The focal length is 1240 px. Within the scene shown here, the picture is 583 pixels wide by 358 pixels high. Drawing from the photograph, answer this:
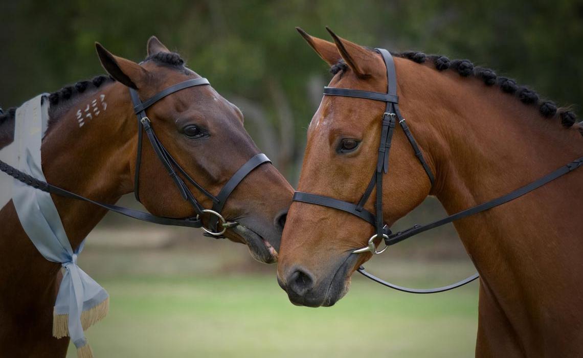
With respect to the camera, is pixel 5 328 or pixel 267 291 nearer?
pixel 5 328

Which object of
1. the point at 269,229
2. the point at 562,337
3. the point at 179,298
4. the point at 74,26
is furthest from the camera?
the point at 74,26

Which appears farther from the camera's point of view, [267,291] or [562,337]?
[267,291]

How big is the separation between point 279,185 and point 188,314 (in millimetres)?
20541

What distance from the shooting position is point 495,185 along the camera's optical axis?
6668 millimetres

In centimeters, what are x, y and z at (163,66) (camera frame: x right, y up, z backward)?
(-87, 76, -845)

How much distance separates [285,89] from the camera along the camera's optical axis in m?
48.9

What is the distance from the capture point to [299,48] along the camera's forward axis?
39094 millimetres

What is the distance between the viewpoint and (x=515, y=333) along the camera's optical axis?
688cm

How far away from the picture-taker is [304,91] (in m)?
53.4

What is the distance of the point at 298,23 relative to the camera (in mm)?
37906

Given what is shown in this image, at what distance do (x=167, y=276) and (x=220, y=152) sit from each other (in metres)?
34.0

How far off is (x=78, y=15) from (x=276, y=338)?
79.3 feet

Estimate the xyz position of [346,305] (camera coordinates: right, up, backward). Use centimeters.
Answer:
(141, -321, -3155)

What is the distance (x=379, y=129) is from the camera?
6.55 meters

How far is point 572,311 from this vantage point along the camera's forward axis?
6.37m

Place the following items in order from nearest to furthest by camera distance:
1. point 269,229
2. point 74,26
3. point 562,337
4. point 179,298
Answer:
point 562,337, point 269,229, point 179,298, point 74,26

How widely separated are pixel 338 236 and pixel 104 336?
17783mm

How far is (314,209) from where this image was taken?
21.4 ft

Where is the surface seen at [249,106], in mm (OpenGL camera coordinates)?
(-1501, 2607, -44812)

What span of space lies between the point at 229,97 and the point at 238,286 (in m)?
11.0

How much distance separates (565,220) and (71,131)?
3.29m
